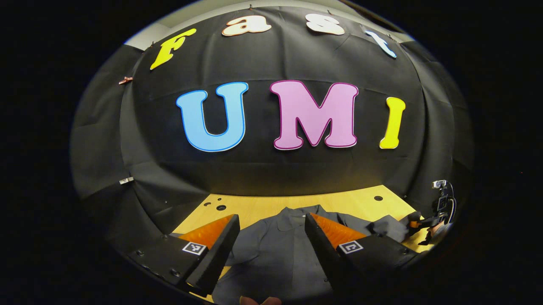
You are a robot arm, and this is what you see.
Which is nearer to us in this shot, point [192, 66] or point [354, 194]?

Point [192, 66].

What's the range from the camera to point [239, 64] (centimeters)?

42 cm.

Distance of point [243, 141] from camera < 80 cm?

Yes.

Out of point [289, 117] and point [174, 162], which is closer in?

Point [289, 117].

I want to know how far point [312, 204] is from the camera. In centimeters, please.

61 cm.

